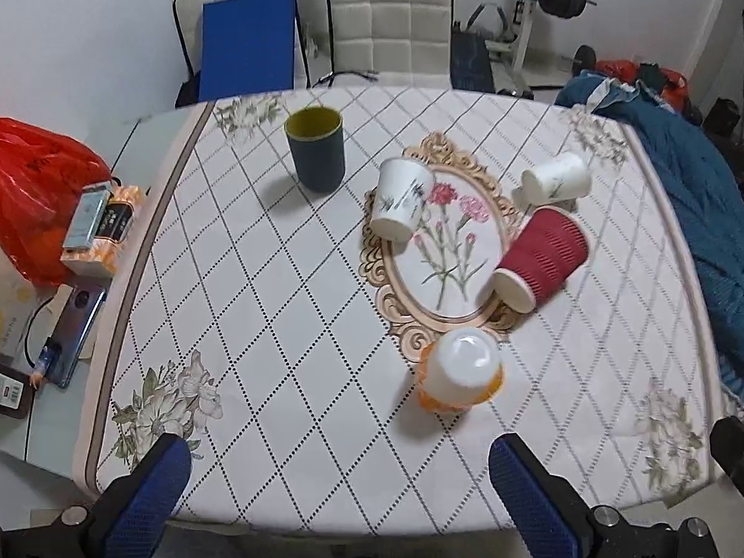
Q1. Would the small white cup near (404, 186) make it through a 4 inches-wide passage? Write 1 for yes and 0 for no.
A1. 1

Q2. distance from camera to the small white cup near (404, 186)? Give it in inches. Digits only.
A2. 15.6

